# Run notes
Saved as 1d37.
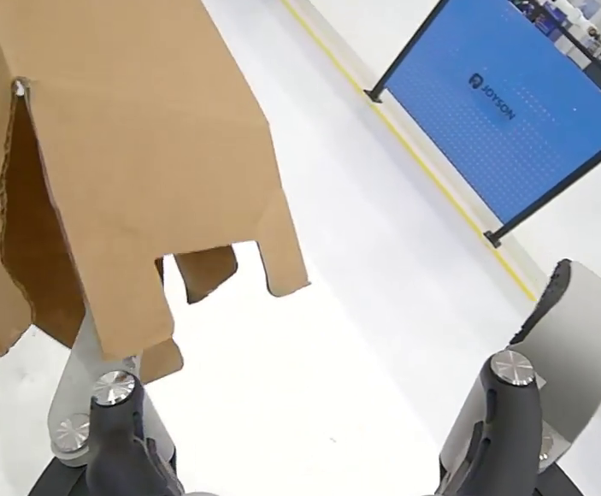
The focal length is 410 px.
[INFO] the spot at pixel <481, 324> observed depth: 2.0 metres
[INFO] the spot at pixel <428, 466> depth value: 0.5 metres
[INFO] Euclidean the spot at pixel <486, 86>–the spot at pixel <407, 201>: 1.1 metres
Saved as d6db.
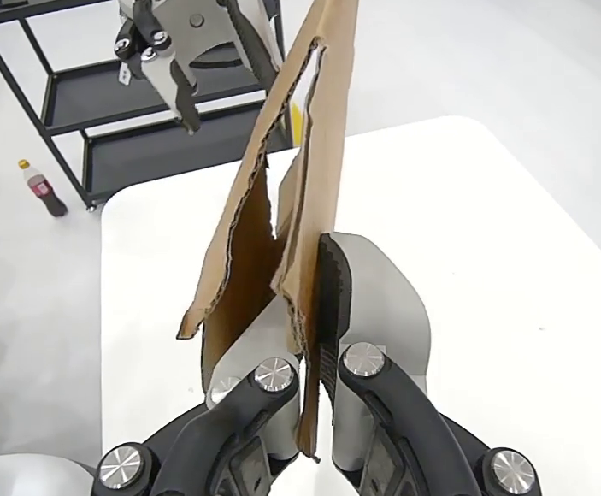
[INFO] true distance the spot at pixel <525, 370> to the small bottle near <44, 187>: 1.6 metres
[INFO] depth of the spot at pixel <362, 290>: 0.1 metres
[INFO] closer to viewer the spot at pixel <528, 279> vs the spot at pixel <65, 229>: The spot at pixel <528, 279>
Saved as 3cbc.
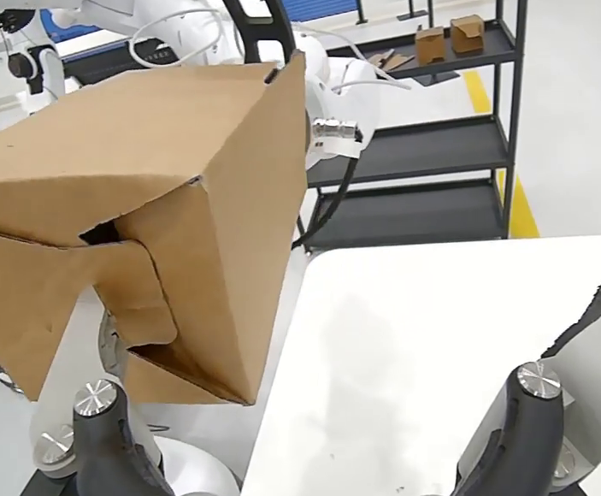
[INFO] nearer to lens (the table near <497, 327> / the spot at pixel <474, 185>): The table near <497, 327>
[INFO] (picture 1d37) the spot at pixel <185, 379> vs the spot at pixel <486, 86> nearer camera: The spot at pixel <185, 379>
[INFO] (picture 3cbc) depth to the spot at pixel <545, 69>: 2.4 metres
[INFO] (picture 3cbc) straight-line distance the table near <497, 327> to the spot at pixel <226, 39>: 0.4 metres
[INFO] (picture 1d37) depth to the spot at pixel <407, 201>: 2.4 metres
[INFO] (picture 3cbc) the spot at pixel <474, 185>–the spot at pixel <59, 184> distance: 1.5 metres
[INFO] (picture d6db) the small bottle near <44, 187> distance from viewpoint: 1.5 metres
